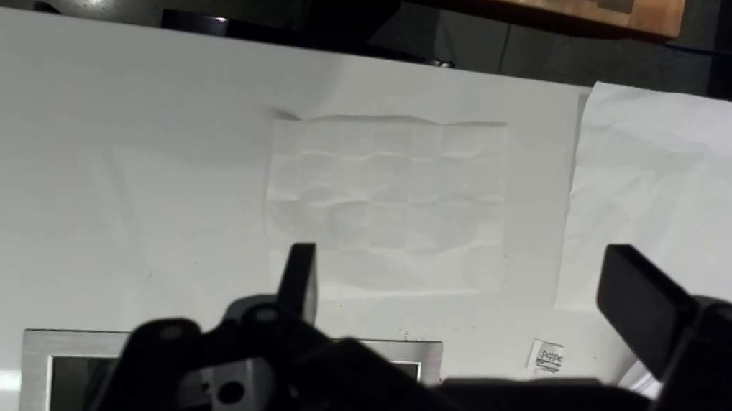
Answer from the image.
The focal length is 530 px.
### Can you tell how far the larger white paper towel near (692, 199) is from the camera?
Roughly 42.7 cm.

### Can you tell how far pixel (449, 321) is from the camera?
Roughly 40.1 cm.

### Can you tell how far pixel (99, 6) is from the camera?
Roughly 115.1 cm.

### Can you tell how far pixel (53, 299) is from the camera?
Roughly 34.5 cm.

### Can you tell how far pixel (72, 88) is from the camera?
Roughly 33.5 cm.

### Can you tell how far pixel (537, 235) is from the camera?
Roughly 40.6 cm.

